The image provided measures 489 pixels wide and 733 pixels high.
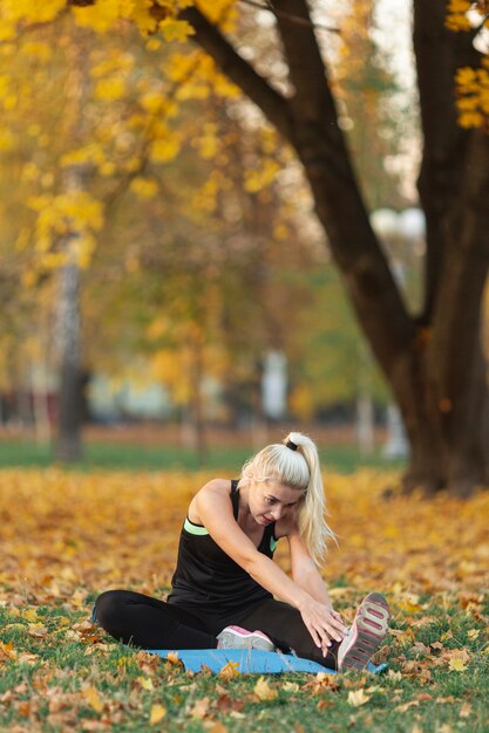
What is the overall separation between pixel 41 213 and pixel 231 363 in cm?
3064

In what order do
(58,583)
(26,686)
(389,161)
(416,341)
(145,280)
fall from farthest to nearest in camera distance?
(145,280)
(389,161)
(416,341)
(58,583)
(26,686)

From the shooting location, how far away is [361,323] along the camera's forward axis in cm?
2536

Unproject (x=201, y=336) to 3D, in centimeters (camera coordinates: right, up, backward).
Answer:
(-90, 62, -4587)

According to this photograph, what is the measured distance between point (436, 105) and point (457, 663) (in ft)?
43.5

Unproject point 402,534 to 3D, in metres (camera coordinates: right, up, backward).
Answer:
(1.52, -1.62, -21.17)

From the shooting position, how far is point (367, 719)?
823 centimetres

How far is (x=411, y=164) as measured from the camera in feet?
120

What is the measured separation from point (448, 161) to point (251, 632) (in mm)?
13778

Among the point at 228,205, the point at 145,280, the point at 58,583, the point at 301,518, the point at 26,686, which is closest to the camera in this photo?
the point at 26,686

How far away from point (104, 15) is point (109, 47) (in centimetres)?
1067

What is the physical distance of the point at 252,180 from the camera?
28766mm

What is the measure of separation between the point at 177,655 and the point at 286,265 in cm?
4753

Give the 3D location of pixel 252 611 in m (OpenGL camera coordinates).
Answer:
(0.04, -1.17, -10.50)

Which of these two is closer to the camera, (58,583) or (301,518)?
(301,518)

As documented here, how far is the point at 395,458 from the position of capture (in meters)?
51.1

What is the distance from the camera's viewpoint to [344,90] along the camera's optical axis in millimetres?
28812

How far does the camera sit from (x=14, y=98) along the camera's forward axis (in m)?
23.5

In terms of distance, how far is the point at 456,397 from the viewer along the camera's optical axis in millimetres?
25328

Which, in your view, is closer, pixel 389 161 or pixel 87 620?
pixel 87 620

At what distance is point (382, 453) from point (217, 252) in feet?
53.4

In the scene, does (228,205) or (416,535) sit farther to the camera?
(228,205)

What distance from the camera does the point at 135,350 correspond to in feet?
173
